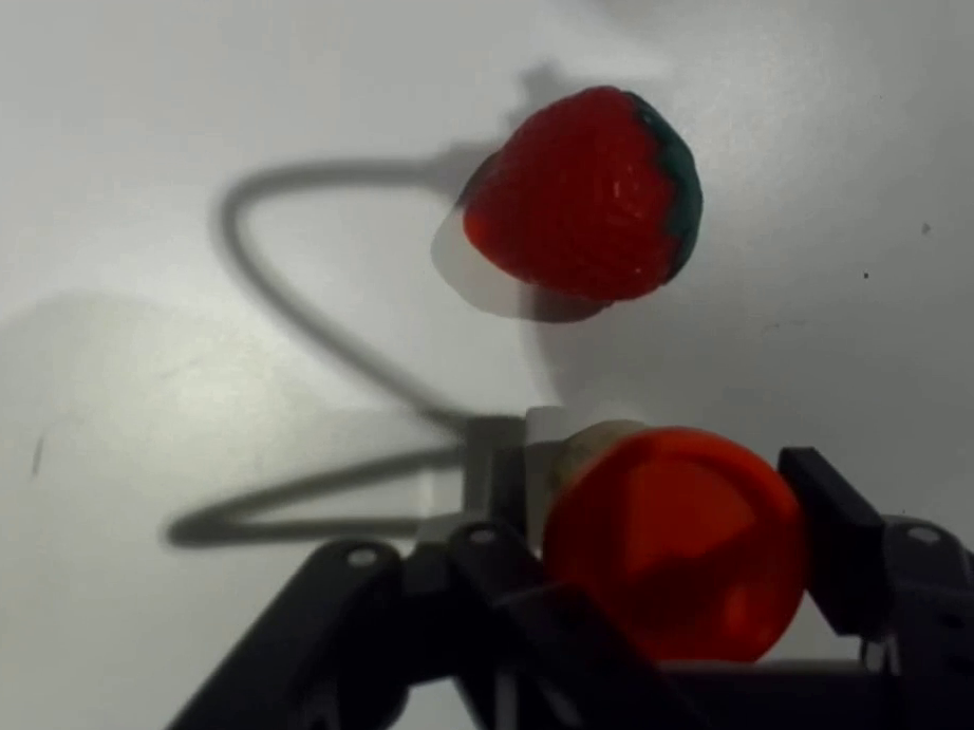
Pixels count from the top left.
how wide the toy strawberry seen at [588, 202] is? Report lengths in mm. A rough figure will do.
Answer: approximately 44 millimetres
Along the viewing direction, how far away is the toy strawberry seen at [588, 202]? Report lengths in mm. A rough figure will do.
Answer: approximately 148 millimetres
